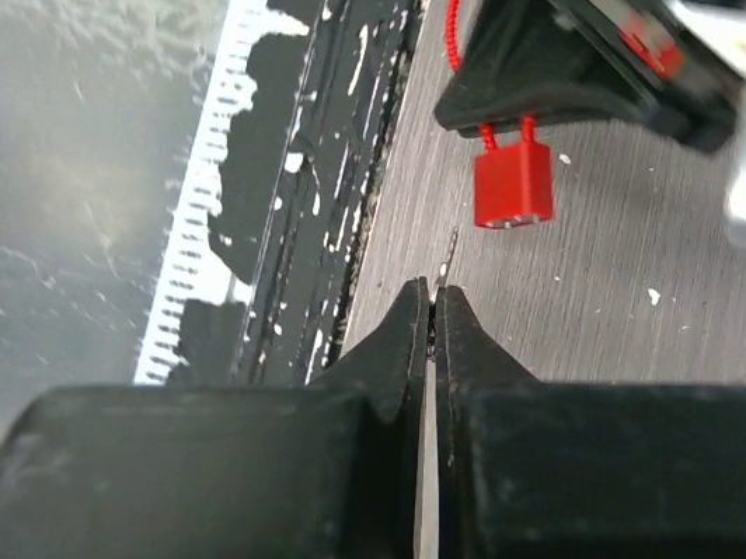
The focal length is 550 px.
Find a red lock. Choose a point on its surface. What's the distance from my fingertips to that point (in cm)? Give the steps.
Where the fingertips would meet: pixel (433, 295), depth ≈ 14.9 cm
Red lock: pixel (512, 174), depth ≈ 21.7 cm
Ahead = object depth - fingertip depth = 21.7 - 14.9 = 6.8 cm
Right of the fingertips ≈ 3.0 cm
Down from the fingertips ≈ -3.9 cm
Straight-line distance = √(ahead² + right² + down²) = √(6.8² + 3.0² + (-3.9)²) = 8.4 cm
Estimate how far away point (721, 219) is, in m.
0.356
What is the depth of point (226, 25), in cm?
39.0
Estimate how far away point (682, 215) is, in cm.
35.8
